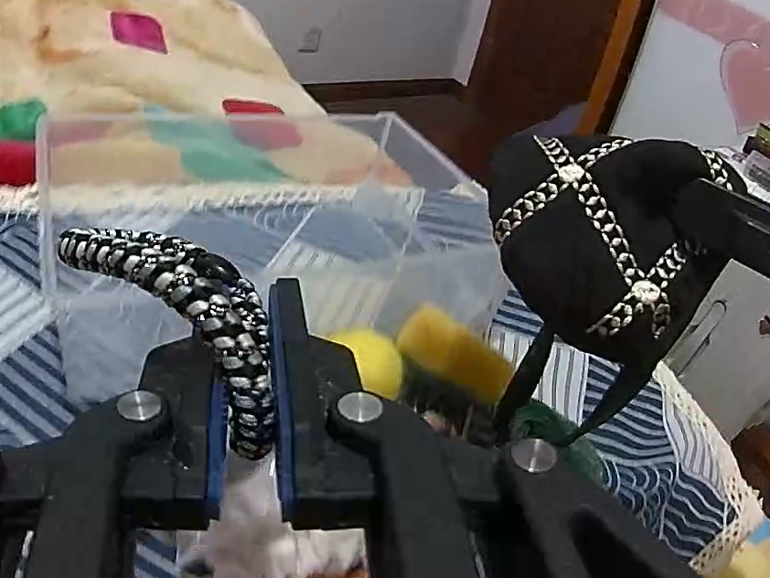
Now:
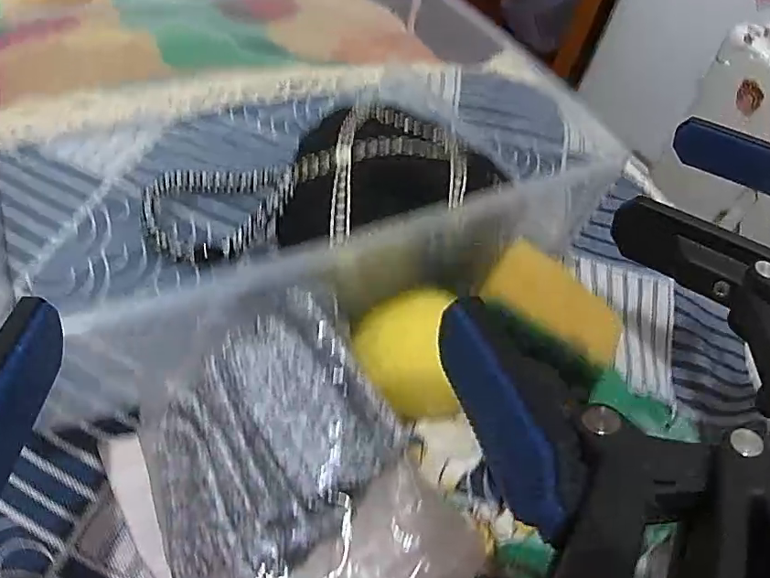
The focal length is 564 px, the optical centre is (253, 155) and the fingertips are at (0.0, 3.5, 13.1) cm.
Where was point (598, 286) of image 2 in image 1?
[519, 353]
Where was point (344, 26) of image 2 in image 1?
[334, 158]
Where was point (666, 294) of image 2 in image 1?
[581, 362]
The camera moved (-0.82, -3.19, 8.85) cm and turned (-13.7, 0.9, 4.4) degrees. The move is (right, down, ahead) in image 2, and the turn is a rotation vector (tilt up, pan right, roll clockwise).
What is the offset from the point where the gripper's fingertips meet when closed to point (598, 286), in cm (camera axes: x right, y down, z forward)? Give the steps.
Match in image 1: (519, 353)
Lens distortion: too large to triangulate
Depth ≈ 24.3 cm
Right of the camera ≈ 17.6 cm
Down from the camera ≈ 6.7 cm
From the fingertips = (right, down, depth) − fingertips = (17.6, 6.7, 24.3) − (0.0, 3.5, 13.1) = (17.6, 3.2, 11.2) cm
Between the fingers? no
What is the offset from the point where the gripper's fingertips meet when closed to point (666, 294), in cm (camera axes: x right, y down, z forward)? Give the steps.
Match in image 1: (581, 362)
Lens distortion: too large to triangulate
Depth ≈ 23.4 cm
Right of the camera ≈ 22.0 cm
Down from the camera ≈ 7.4 cm
From the fingertips = (right, down, depth) − fingertips = (22.0, 7.4, 23.4) − (0.0, 3.5, 13.1) = (22.0, 3.9, 10.3) cm
Between the fingers? no
